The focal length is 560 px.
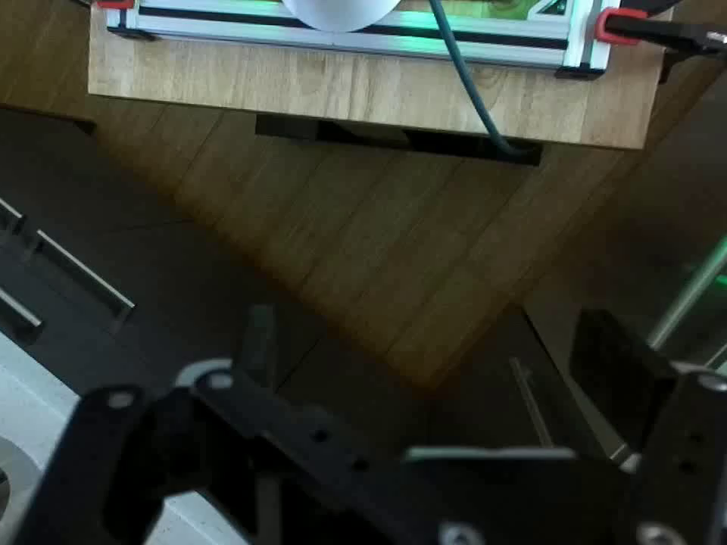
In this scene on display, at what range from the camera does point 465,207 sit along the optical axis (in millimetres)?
1309

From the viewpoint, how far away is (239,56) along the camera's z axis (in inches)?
23.66

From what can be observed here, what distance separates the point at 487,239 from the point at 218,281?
62.4 centimetres

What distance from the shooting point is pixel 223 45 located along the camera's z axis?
601 millimetres

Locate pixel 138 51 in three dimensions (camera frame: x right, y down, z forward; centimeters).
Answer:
(-25.4, -25.0, 61.0)

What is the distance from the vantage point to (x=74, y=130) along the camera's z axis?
128.9 cm

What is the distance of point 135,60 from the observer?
612 millimetres

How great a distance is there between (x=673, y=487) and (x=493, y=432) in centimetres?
79.1

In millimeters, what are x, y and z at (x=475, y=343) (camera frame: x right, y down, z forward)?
(262, 168, 1343)

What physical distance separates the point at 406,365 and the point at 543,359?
537mm

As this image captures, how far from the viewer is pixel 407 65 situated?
0.586 meters

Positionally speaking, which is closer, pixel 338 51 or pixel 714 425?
pixel 714 425

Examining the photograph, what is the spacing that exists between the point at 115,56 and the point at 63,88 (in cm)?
93.1

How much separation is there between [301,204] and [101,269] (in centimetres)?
62.0

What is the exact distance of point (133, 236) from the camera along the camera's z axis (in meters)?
0.982

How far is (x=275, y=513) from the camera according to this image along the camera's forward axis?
0.319 feet

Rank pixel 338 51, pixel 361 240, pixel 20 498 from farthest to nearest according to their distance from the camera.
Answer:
pixel 361 240
pixel 338 51
pixel 20 498

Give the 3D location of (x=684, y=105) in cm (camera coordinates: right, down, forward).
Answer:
(65.4, -34.2, 119.7)

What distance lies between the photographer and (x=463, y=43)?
560 mm

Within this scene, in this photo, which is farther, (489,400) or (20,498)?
(489,400)

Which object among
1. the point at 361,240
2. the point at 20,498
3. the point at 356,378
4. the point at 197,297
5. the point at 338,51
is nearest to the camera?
the point at 20,498

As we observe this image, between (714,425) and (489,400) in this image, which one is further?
(489,400)

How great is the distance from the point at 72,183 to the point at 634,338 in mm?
1067
